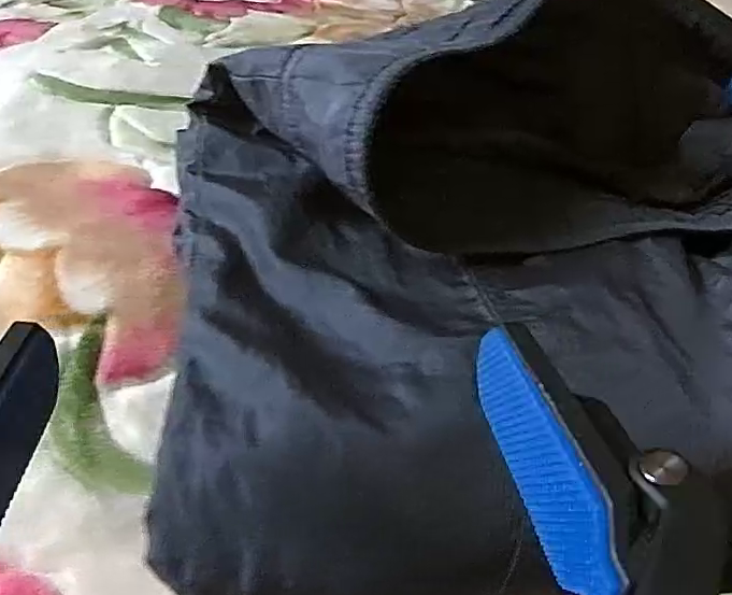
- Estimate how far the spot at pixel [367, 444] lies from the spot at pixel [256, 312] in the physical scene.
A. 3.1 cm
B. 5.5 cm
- B. 5.5 cm
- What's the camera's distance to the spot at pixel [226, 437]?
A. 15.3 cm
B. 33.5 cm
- A. 15.3 cm
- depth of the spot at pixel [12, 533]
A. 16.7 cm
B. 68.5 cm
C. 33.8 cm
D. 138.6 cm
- A. 16.7 cm
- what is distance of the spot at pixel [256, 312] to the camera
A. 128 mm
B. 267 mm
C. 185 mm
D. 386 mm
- C. 185 mm
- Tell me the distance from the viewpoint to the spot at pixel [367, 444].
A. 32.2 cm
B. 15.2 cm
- B. 15.2 cm
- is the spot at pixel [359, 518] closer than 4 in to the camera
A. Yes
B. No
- B. No
